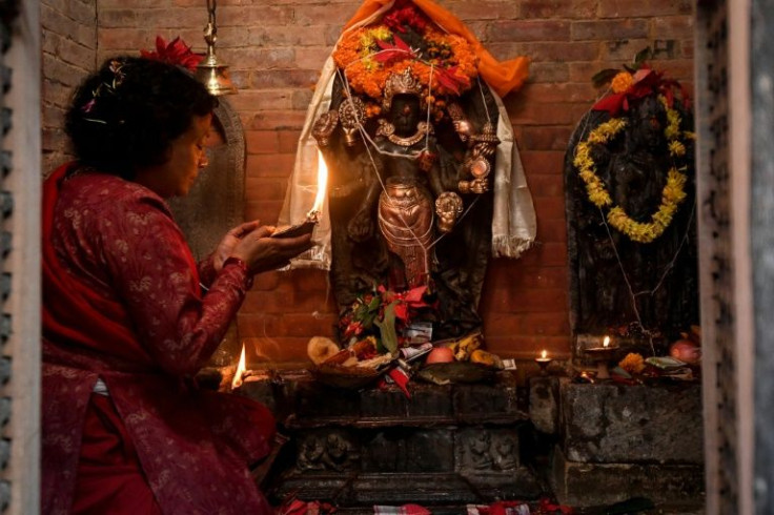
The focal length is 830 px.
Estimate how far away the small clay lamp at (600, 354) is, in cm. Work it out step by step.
Edge pixels: (591, 346), (608, 378)
True span ≈ 17.2 cm
Span in the image = √((608 − 591)² + (378 − 346)²) = 36 px
Depth = focal length × true span / span in the image = 830 × 17.2 / 36 = 396.6 cm
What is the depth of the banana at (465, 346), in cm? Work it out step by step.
Edge pixels: (455, 358), (480, 333)
True span ≈ 18.6 cm
Span in the image = √((480 − 455)² + (358 − 333)²) = 35 px
Depth = focal length × true span / span in the image = 830 × 18.6 / 35 = 441.1 cm
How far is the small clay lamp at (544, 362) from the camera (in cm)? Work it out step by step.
Edge pixels: (543, 349), (543, 373)
True span ≈ 12.2 cm
Span in the image = 373 − 349 = 24 px
Depth = focal length × true span / span in the image = 830 × 12.2 / 24 = 421.9 cm
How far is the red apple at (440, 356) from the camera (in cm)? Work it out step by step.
Edge pixels: (426, 358), (455, 356)
True span ≈ 14.7 cm
Span in the image = √((455 − 426)² + (358 − 356)²) = 29 px
Depth = focal length × true span / span in the image = 830 × 14.7 / 29 = 420.7 cm
